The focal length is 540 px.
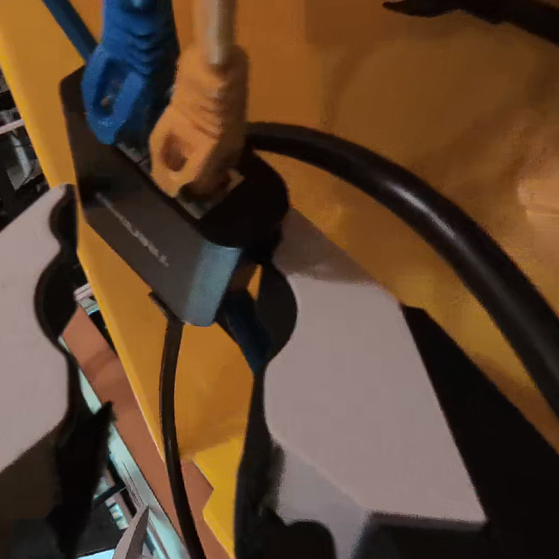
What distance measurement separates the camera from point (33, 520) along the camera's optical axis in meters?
0.065

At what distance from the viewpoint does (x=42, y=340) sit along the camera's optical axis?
0.079 metres

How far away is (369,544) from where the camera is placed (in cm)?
7.0

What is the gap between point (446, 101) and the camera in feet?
0.537

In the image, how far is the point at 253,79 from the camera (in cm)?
18.6

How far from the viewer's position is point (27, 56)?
139 millimetres

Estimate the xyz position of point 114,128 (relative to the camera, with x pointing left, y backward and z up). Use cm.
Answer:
(3.1, -9.2, 2.8)

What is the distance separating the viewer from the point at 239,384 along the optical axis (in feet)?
0.697

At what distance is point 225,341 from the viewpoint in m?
0.205

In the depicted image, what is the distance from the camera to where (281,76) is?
0.632 feet
